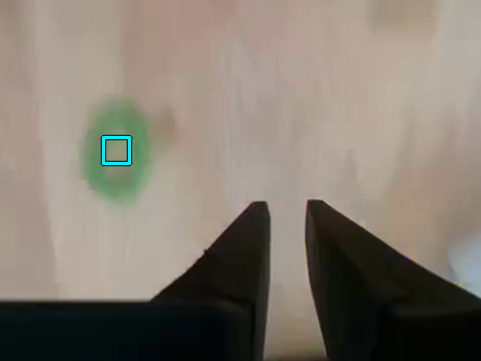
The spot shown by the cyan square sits 24.6 cm from the camera.
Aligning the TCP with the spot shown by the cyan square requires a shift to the left.
